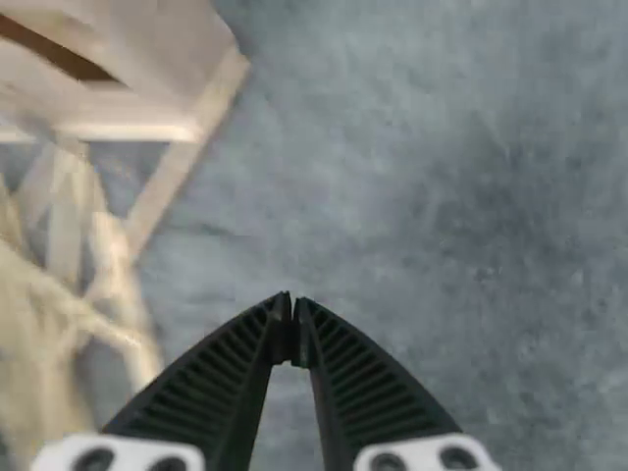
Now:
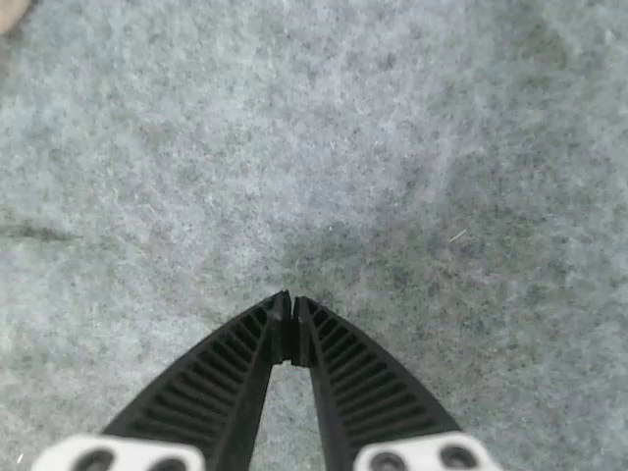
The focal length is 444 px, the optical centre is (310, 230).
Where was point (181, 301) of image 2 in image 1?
[276, 256]
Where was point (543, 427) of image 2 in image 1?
[481, 330]
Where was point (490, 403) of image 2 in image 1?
[451, 316]
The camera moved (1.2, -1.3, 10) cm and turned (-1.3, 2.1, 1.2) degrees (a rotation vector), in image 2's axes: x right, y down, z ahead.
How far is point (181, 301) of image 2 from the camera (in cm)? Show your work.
In image 1: (276, 256)
Lens distortion: small
Corrected for the turn = (276, 256) rotated by (1.3, -2.1, -1.2) degrees = (260, 247)
Parallax in x = 260 - 181 = 79 px
Pixels from centre = 260 - 310 = -50 px
Depth = (focal length * move right - pixels from centre * move ahead) / parallax = (444 * 1.2 - (-50) * 10) / 79 = (532.8 - (-500)) / 79 = 1032.8 / 79 = 13.1 cm
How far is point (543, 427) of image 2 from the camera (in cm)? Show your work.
In image 1: (481, 330)
Lens distortion: small
Corrected for the turn = (481, 330) rotated by (1.3, -2.1, -1.2) degrees = (464, 315)
Parallax in y = 315 - 427 = -112 px
Pixels from centre = 315 - 230 = 85 px
Depth = (focal length * move down - pixels from centre * move ahead) / parallax = (444 * (-1.3) - 85 * 10) / (-112) = (-577.2 - 850) / (-112) = -1427.2 / (-112) = 12.7 cm
